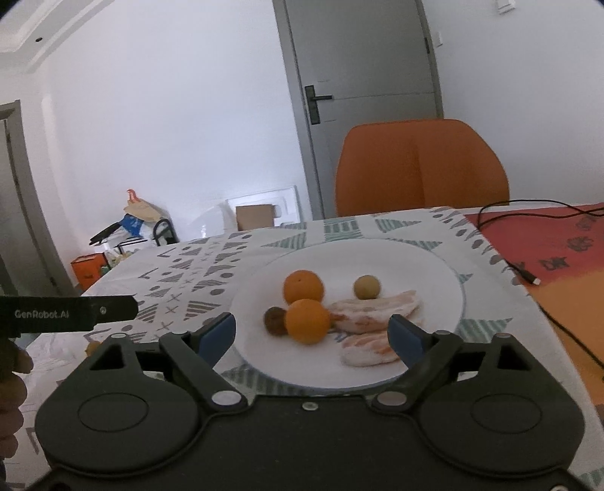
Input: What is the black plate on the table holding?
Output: The plate is white, not black, and it holds several round fruits and some pale pink and white strips.
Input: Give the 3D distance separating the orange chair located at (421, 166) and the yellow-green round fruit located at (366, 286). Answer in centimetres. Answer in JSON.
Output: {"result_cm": 56.4}
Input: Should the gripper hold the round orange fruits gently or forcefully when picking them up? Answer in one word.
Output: Gently
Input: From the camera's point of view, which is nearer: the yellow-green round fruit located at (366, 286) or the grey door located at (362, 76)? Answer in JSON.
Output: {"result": "yellow-green round fruit"}
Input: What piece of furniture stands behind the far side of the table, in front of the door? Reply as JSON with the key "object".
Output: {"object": "chair"}
